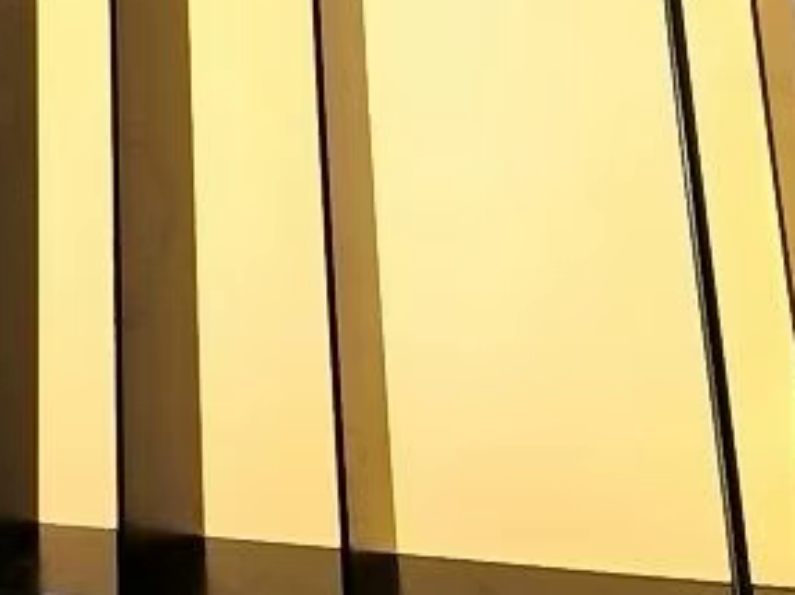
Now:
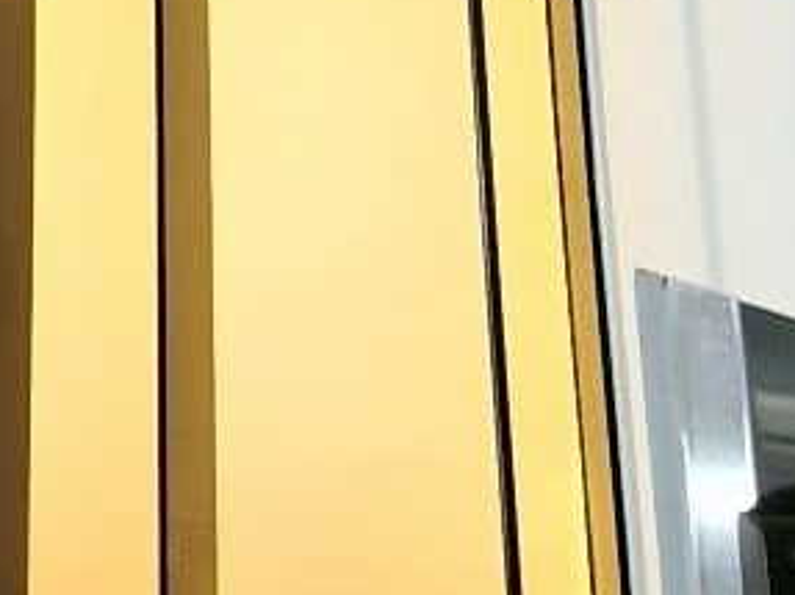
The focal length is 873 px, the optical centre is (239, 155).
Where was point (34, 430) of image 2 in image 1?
[205, 356]
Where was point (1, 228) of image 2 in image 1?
[165, 160]
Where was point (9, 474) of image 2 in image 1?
[182, 399]
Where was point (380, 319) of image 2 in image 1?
[562, 237]
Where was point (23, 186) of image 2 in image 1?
[185, 119]
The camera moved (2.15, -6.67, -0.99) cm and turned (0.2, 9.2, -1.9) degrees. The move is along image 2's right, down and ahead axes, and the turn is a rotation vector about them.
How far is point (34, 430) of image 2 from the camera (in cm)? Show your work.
In image 1: (205, 356)
Lens distortion: small
With the camera's turn undone = (205, 356) rotated by (-0.2, -9.2, 1.9) degrees = (56, 360)
Parallax in y = 360 - 430 = -70 px
Pixels from centre = 360 - 155 = 205 px
Depth = (focal length * move down - pixels from centre * move ahead) / parallax = (873 * (-6.67) - 205 * (-0.99)) / (-70) = (-5822.91 - (-202.95)) / (-70) = -5619.96 / (-70) = 80.3 cm
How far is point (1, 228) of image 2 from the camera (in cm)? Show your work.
In image 1: (165, 160)
Lens distortion: small
With the camera's turn undone = (165, 160) rotated by (-0.2, -9.2, 1.9) degrees = (20, 158)
Parallax in y = 158 - 228 = -70 px
Pixels from centre = 158 - 155 = 3 px
Depth = (focal length * move down - pixels from centre * move ahead) / parallax = (873 * (-6.67) - 3 * (-0.99)) / (-70) = (-5822.91 - (-2.97)) / (-70) = -5819.94 / (-70) = 83.1 cm
